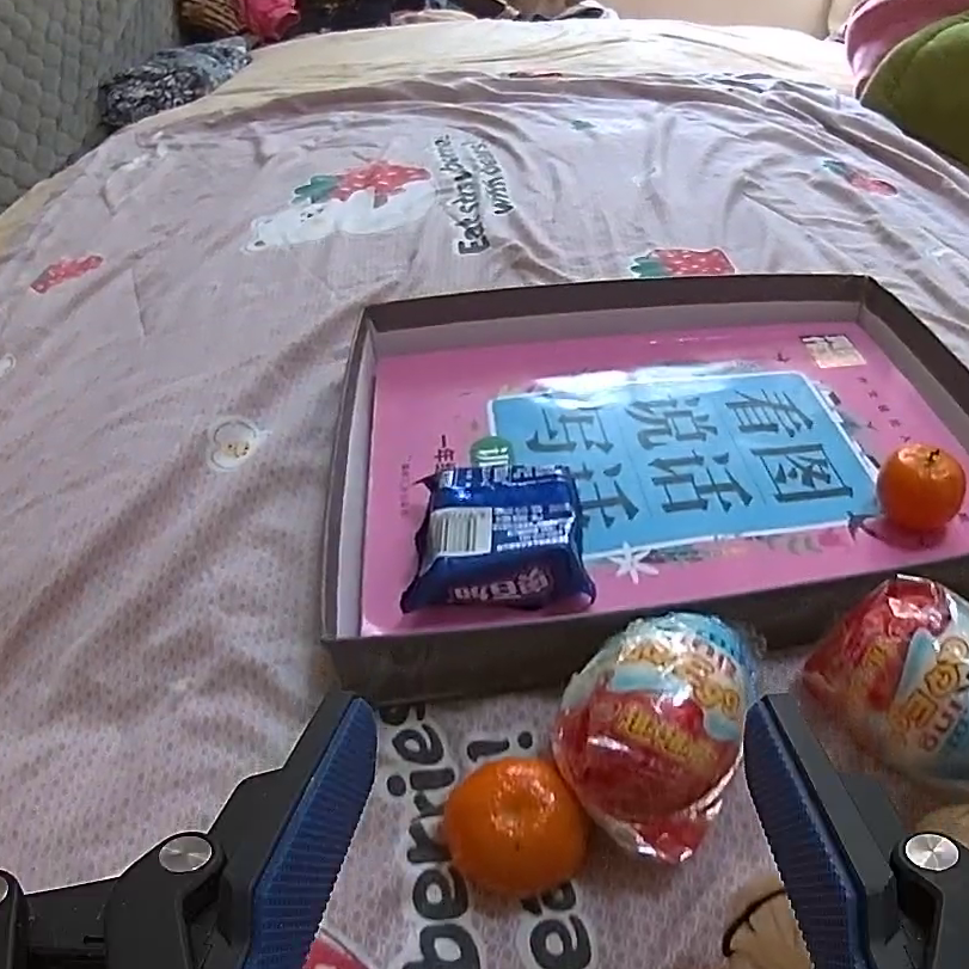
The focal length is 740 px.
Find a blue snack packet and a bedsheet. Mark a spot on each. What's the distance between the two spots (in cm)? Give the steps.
Blue snack packet: pixel (502, 528), depth ≈ 26.3 cm
Bedsheet: pixel (37, 625), depth ≈ 24.9 cm
Difference across the image ≈ 20.3 cm
Depth difference = 26.3 − 24.9 = 1.4 cm
Straight-line distance = √(difference across the image² + depth difference²) = √(20.3² + 1.4²) = 20.3 cm
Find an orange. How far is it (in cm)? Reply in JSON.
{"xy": [515, 825], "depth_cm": 18.3}
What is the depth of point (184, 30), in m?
1.268
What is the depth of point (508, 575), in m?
0.255
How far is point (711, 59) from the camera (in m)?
1.063
